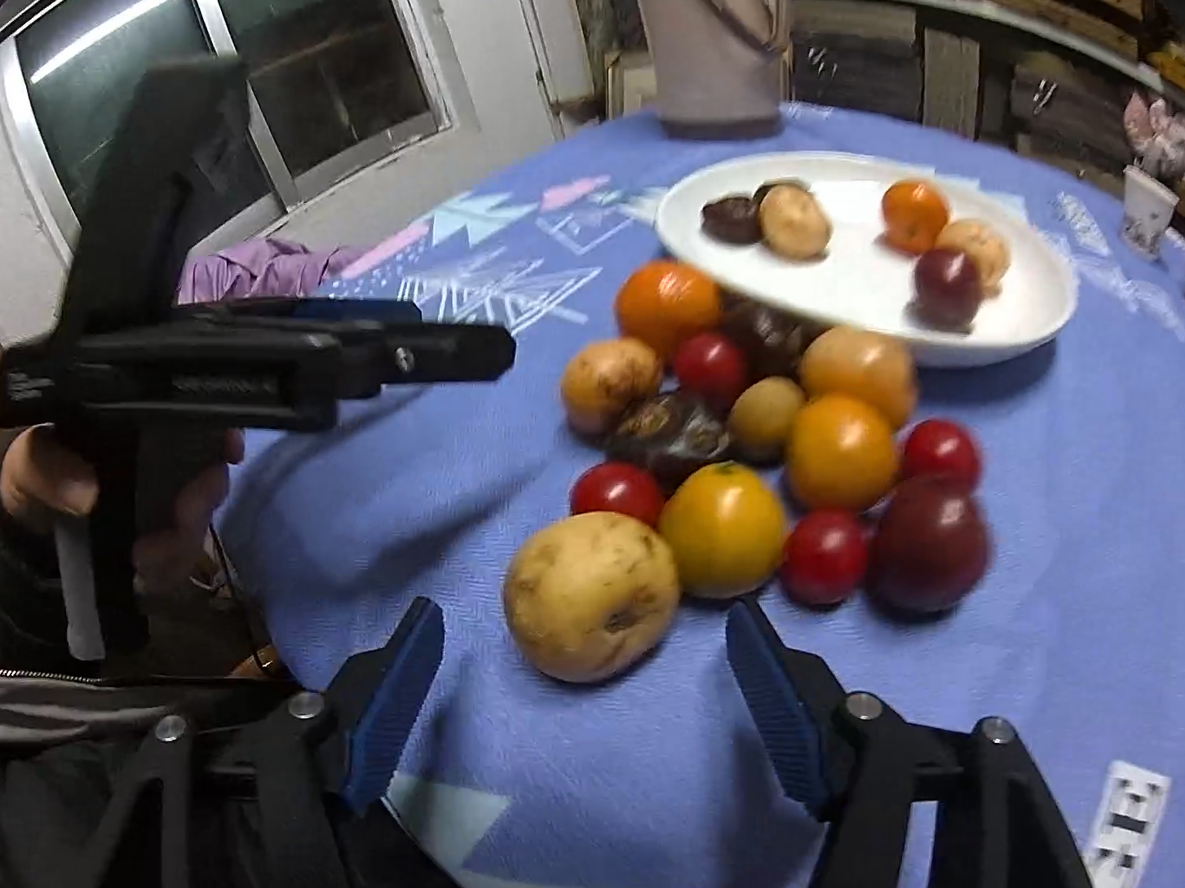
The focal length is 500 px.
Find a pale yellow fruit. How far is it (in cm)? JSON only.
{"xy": [590, 595], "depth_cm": 11.5}
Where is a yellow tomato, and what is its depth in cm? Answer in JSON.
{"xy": [719, 531], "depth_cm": 12.9}
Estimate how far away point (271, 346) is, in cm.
9.3
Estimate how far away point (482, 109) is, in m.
1.20
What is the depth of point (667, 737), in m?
0.12
